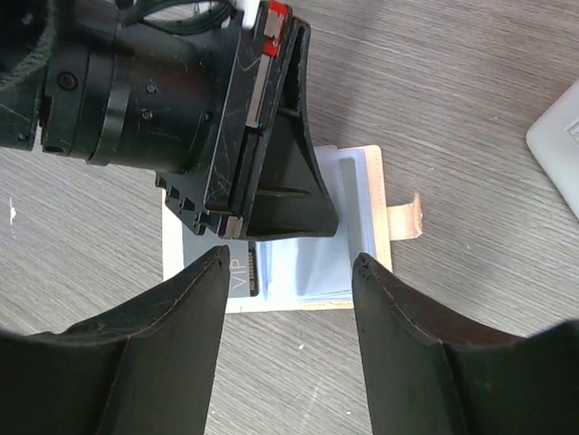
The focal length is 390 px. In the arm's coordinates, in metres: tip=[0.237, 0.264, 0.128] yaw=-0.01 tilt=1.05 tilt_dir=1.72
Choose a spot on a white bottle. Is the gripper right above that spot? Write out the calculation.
White bottle: pixel (571, 140)
Spot straight below the gripper: (337, 266)
Offset right in the image: about 0.121 m
Offset up in the image: about 0.058 m
Image right, in the arm's axes = (cos(yaw), sin(yaw)) = (cos(-0.01), sin(-0.01)) = (1.000, -0.010)
Image up, in the arm's axes = (-sin(yaw), cos(yaw)) = (0.010, 1.000)
Move = offset right * image right + offset up * image up = 0.121 * (1.000, -0.010) + 0.058 * (0.010, 1.000) = (0.122, 0.057) m
Goal = tip + move = (0.237, 0.264) + (0.122, 0.057) = (0.359, 0.321) m
Distance to move = sqrt(0.122^2 + 0.057^2) = 0.135 m
Lined up (within 0.02 m)? 0.135 >= 0.02, so no
